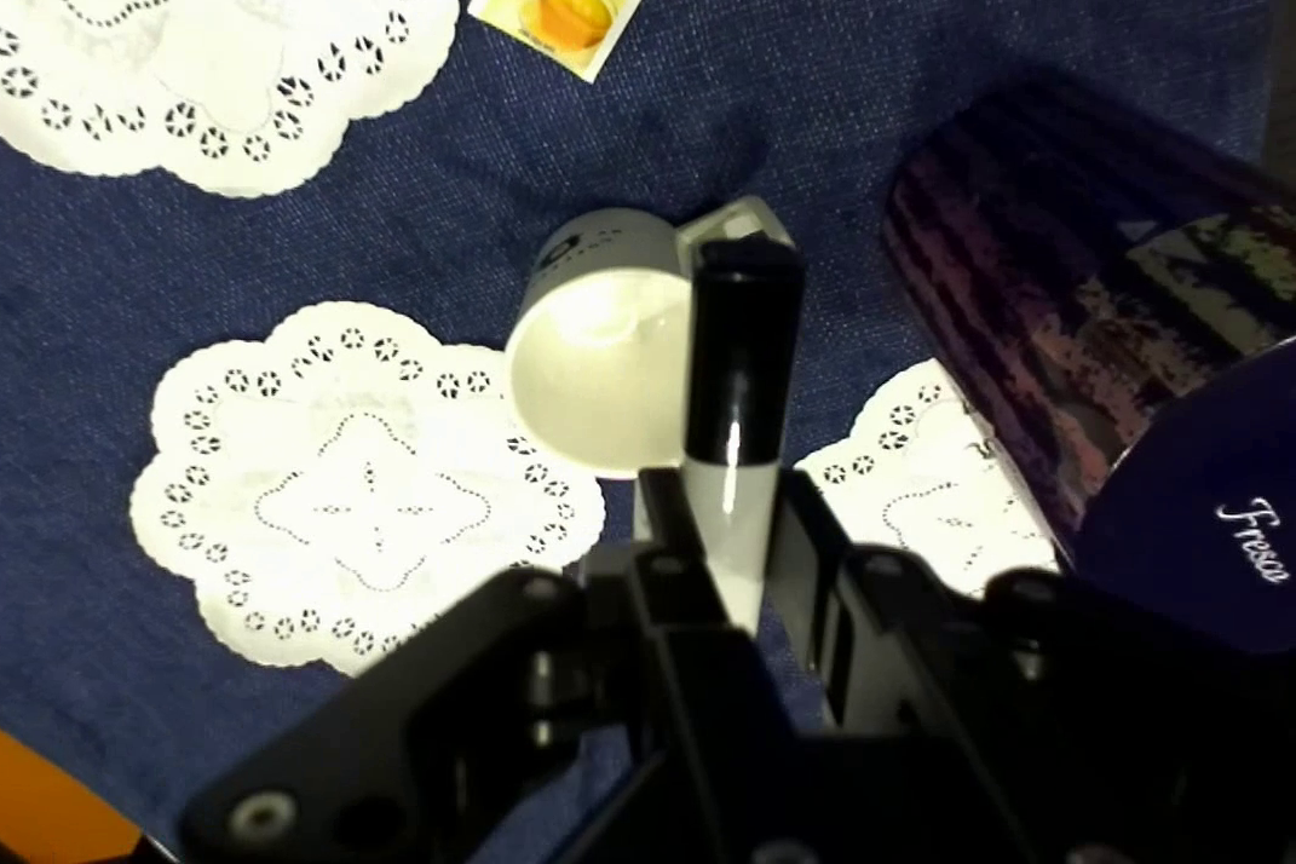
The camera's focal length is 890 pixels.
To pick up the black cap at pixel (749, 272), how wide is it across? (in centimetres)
approx. 1.7 centimetres
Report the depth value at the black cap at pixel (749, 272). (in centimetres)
approx. 15.1 centimetres
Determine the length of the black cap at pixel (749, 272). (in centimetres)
approx. 4.0 centimetres
